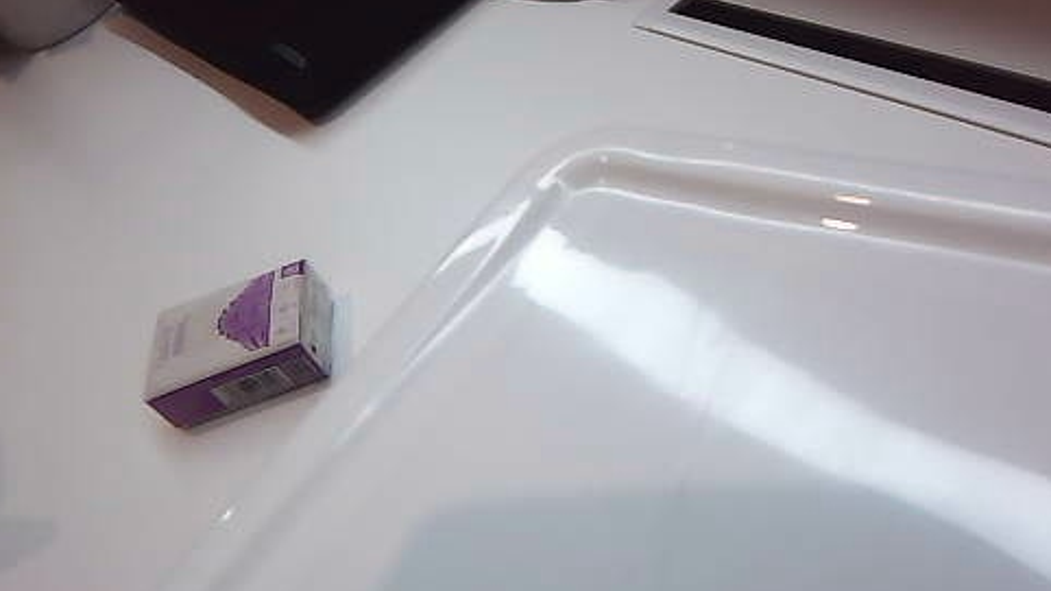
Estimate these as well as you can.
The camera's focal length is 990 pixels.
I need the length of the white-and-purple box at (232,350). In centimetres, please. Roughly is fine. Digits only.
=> 8
